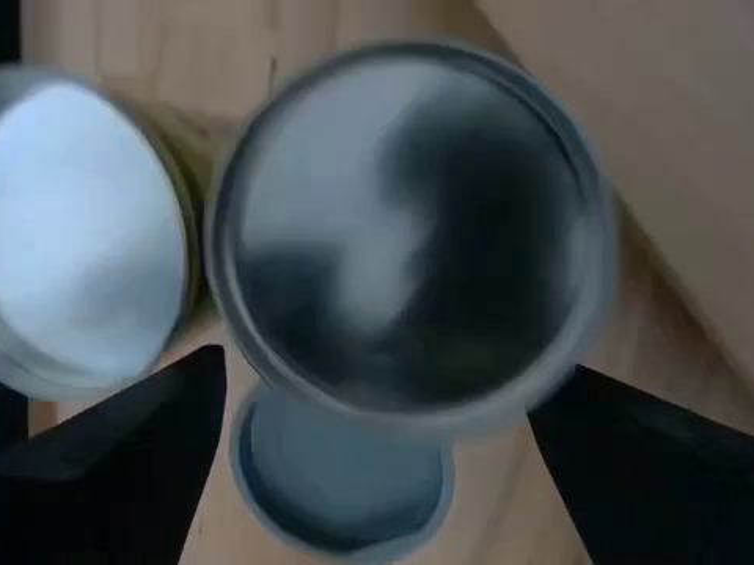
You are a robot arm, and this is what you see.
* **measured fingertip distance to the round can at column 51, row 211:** 8 centimeters.
